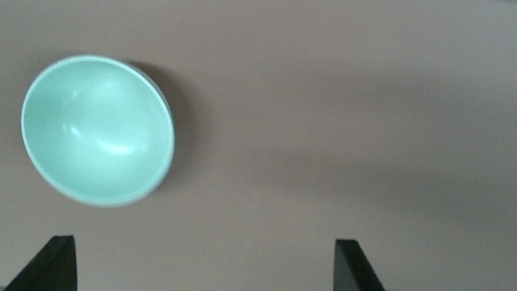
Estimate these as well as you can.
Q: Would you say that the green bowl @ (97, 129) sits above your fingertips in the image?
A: yes
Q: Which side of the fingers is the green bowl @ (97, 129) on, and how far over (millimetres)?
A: 125 millimetres to the left
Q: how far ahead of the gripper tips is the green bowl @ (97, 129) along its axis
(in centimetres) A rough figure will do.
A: 27 centimetres
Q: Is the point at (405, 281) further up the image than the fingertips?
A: no
